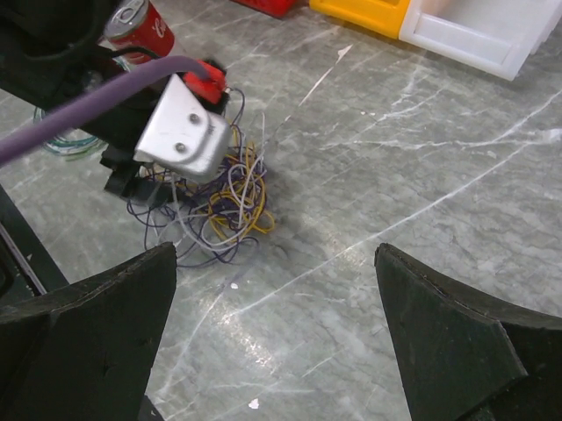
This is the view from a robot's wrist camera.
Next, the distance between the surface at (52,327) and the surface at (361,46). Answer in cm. About 42.0 cm
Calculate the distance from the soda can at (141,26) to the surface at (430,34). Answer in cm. About 30.4 cm
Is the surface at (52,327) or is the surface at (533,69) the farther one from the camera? The surface at (533,69)
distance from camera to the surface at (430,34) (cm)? About 34.0 cm
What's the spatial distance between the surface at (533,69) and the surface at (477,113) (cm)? About 7.1 cm
